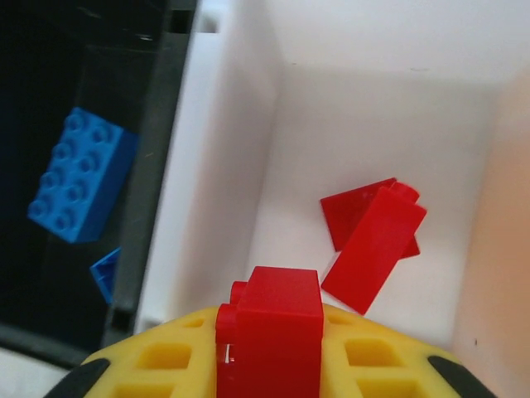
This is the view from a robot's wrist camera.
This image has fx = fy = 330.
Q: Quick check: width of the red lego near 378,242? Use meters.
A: 0.016 m
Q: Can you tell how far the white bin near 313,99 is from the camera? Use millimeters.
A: 162 mm
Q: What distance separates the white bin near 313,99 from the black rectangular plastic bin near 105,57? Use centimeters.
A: 12.4 cm
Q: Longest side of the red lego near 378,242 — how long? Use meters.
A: 0.044 m
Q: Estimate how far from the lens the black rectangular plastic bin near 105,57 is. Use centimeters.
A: 18.8 cm
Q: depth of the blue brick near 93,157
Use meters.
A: 0.165 m
